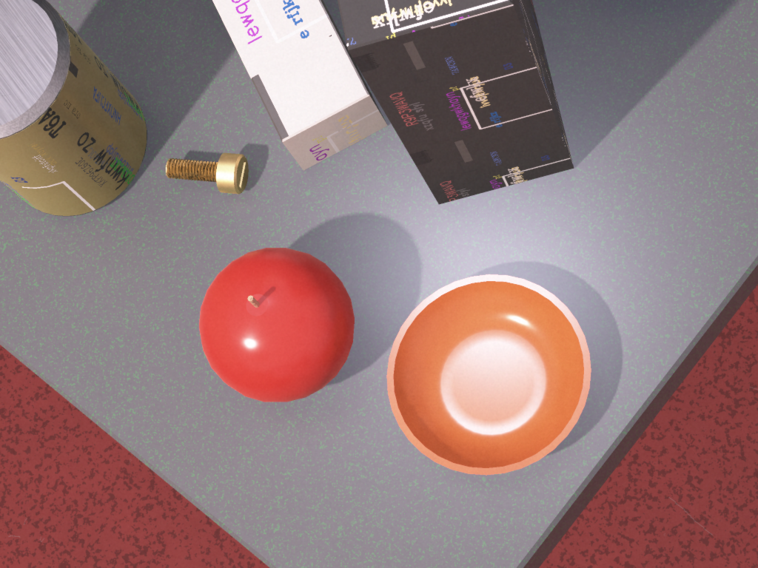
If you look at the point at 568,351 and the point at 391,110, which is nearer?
the point at 391,110

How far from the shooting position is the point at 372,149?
922 millimetres

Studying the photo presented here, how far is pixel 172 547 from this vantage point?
1.538 m

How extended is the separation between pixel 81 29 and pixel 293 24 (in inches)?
5.15

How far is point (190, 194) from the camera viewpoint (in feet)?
3.071

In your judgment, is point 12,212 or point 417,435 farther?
point 12,212

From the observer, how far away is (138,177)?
3.101 ft

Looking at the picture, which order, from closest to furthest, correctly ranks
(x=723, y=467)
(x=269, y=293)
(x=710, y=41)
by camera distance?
1. (x=269, y=293)
2. (x=710, y=41)
3. (x=723, y=467)

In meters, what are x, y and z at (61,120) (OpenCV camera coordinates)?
(-0.140, -0.072, 0.859)

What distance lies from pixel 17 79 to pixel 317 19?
0.145 metres

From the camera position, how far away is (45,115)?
0.848m

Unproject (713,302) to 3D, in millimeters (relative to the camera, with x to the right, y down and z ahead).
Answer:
(149, 8, 863)

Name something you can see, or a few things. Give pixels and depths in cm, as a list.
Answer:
- bolt [218, 172]: 91.5 cm

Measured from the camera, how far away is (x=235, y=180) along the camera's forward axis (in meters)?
0.914

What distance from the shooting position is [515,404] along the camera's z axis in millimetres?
866

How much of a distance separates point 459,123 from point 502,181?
77 mm

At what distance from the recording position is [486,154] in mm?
860

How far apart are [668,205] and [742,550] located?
62.0cm
